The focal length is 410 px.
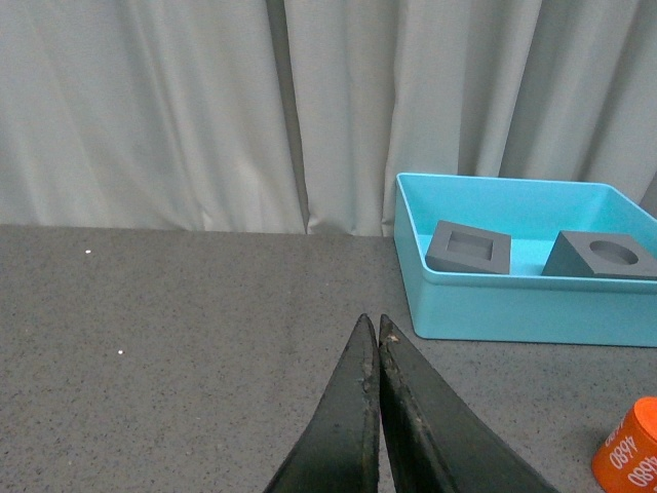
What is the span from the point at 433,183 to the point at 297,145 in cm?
20.5

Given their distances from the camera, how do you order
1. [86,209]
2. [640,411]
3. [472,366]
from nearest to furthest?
1. [640,411]
2. [472,366]
3. [86,209]

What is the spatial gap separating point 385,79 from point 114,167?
39.6 centimetres

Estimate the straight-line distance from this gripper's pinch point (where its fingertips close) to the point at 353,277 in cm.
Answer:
45.7

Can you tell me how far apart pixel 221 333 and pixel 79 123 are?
1.153ft

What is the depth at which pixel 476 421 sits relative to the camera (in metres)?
0.066

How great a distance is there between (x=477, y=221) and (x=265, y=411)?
0.432 m

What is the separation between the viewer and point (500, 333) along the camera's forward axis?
0.456 meters

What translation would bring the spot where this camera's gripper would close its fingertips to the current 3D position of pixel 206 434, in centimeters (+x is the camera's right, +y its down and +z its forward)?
(-11.7, 14.3, 25.9)

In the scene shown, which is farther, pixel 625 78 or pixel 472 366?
pixel 625 78

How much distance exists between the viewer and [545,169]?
0.604 m

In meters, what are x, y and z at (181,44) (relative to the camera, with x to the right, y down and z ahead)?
(-0.179, -0.254, 0.496)

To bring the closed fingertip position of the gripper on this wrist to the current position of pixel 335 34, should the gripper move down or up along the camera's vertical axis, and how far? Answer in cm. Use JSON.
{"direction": "up", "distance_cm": 27.5}

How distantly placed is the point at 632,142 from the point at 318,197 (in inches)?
18.09

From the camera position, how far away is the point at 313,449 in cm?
6.1

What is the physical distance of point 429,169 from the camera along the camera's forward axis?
0.594m

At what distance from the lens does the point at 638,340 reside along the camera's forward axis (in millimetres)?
460

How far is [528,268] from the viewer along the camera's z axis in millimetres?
588

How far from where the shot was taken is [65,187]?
603 millimetres

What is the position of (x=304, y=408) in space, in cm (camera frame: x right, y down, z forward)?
(-2.2, 14.7, 38.7)

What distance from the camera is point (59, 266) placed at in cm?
55.3

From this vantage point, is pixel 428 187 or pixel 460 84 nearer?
pixel 460 84

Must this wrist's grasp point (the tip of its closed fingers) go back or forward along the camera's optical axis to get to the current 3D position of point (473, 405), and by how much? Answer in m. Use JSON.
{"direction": "forward", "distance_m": 0.295}

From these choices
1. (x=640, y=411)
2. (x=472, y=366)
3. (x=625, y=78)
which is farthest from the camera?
(x=625, y=78)

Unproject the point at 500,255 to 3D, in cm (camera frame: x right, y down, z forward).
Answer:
(19.6, 0.3, 46.4)

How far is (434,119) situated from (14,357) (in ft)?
1.841

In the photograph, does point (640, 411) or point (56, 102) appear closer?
point (640, 411)
